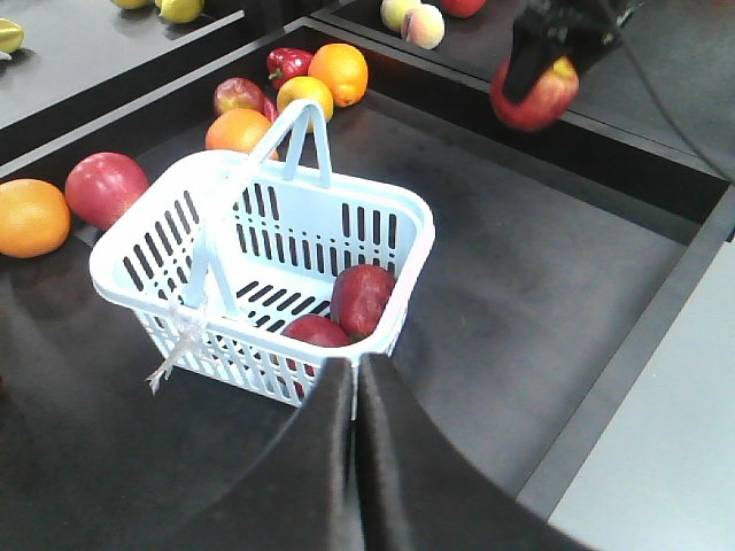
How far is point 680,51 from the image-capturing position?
3.183 feet

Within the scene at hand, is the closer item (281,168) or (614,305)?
(281,168)

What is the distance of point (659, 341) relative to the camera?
0.489 meters

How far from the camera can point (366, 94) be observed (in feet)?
3.053

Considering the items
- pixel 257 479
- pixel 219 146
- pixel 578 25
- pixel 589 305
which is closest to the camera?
pixel 257 479

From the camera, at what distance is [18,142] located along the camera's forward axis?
798mm

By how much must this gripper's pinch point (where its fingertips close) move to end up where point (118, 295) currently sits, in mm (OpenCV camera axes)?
(-190, 7, 338)

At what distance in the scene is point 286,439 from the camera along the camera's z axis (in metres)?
0.083

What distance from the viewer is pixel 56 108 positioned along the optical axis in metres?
0.817

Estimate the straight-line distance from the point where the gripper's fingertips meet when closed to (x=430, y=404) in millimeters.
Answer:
444

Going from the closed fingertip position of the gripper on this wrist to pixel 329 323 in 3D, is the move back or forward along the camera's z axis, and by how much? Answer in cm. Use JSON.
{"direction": "forward", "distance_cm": 40.8}

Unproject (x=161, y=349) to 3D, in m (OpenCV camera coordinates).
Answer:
(-0.183, 0.095, 0.539)

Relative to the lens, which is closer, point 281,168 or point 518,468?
point 518,468

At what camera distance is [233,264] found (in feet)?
2.168

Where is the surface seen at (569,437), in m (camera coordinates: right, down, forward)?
(0.165, 0.145, 0.437)

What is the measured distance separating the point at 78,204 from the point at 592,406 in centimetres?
59.2

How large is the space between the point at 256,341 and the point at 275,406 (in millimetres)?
149

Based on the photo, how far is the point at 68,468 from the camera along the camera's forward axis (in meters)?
0.513

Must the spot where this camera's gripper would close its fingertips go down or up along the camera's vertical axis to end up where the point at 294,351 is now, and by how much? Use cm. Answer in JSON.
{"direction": "down", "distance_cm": 4.5}

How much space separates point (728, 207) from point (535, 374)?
0.908ft

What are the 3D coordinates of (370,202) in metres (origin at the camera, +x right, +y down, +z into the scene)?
(0.015, -0.045, 0.535)

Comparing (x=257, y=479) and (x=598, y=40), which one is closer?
(x=257, y=479)

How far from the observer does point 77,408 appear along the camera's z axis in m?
0.555

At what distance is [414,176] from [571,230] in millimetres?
217

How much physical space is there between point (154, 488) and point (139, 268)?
19.7 centimetres

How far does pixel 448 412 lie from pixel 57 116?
2.250 ft

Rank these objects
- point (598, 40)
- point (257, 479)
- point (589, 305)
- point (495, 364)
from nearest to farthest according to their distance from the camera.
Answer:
1. point (257, 479)
2. point (598, 40)
3. point (495, 364)
4. point (589, 305)
